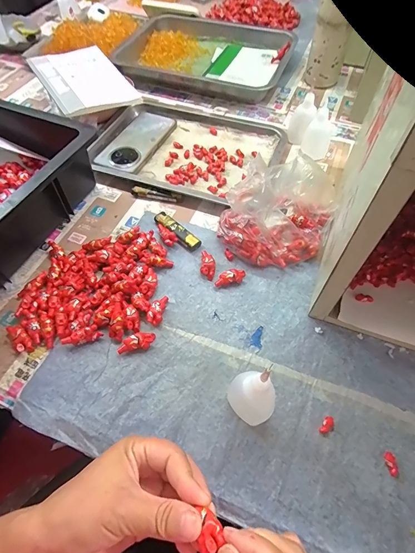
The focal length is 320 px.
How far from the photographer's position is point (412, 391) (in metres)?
0.332

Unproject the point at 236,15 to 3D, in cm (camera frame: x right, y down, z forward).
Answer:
(6.8, -61.1, 74.5)

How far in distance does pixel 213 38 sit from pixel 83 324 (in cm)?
73.3

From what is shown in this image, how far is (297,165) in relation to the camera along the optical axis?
392 millimetres

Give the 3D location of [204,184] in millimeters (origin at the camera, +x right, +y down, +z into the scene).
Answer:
(-5, -145, 503)

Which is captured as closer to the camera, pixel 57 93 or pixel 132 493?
pixel 132 493

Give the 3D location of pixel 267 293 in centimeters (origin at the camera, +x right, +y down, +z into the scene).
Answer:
(7.5, 2.1, 39.7)

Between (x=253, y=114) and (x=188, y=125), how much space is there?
131 mm

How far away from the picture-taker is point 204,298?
15.49 inches

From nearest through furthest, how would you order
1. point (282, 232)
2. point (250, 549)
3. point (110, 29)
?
point (250, 549), point (282, 232), point (110, 29)

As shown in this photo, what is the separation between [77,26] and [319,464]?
884mm

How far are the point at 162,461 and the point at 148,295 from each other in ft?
0.629

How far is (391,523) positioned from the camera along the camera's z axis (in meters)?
0.271

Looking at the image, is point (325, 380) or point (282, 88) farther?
point (282, 88)

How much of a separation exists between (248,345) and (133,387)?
133 mm

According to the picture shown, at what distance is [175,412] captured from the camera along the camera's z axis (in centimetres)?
32.2

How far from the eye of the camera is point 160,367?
1.137 ft

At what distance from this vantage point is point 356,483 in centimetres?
28.9

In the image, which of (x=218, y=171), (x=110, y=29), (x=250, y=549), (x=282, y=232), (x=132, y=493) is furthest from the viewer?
(x=110, y=29)

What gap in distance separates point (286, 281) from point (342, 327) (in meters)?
0.085

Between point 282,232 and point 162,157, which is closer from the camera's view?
point 282,232

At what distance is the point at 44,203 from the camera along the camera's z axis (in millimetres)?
402

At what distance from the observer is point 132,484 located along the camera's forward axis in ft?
0.751
